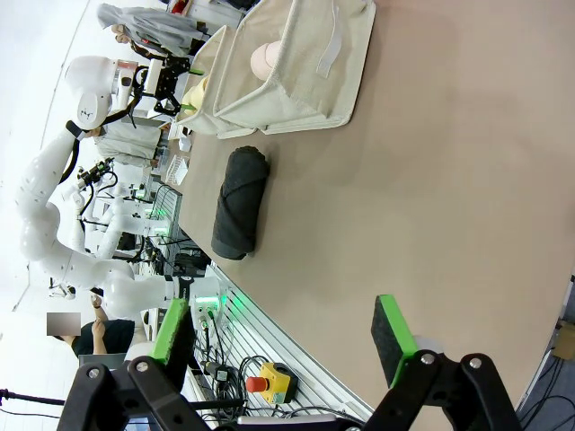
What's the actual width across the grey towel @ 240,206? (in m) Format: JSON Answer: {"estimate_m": 0.079}
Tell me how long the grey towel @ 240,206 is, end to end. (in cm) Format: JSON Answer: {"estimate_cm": 21.0}
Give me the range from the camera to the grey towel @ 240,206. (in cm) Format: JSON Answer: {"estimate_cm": 58.0}
